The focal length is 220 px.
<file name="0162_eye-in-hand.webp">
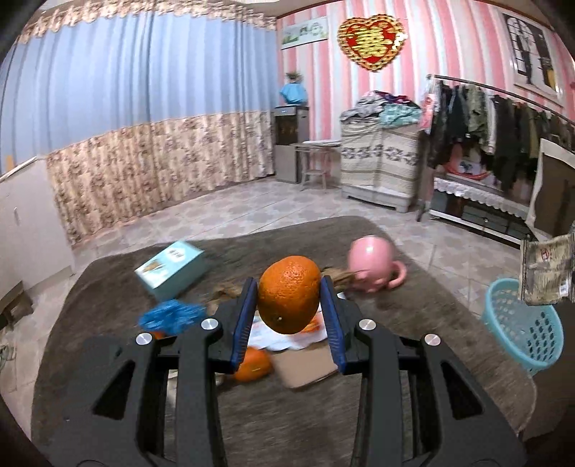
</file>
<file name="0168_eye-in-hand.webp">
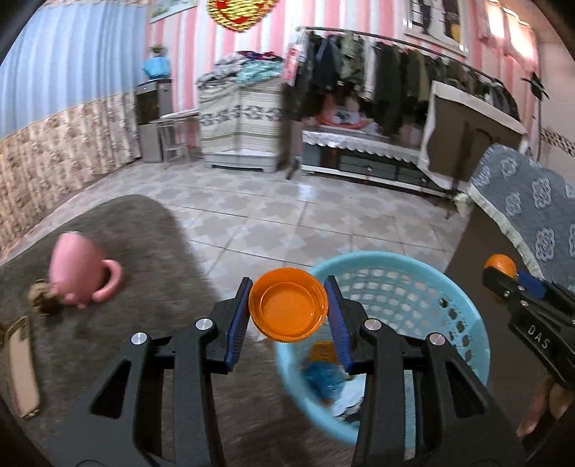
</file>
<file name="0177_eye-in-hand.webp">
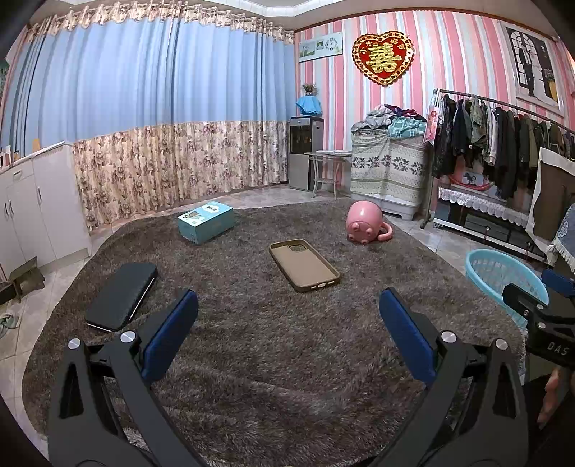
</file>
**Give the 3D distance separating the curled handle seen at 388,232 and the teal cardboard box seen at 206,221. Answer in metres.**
About 0.38 m.

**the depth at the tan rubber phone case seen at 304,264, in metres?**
Estimated at 0.37 m.

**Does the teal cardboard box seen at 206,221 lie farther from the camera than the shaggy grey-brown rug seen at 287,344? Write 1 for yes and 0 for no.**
1

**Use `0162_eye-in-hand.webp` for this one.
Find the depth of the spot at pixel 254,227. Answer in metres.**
That's 1.72 m.

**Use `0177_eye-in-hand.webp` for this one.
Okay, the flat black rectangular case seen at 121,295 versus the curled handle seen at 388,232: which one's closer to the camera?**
The flat black rectangular case, it seems.

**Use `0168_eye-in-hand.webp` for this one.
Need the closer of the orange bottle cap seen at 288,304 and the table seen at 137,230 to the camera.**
The orange bottle cap.

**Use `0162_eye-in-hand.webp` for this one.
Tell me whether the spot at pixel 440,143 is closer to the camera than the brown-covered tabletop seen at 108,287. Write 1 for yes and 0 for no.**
0

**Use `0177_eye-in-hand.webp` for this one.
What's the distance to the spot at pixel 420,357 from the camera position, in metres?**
It's roughly 0.06 m from the lens.

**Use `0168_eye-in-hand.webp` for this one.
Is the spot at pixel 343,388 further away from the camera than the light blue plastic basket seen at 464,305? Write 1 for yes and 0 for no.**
1

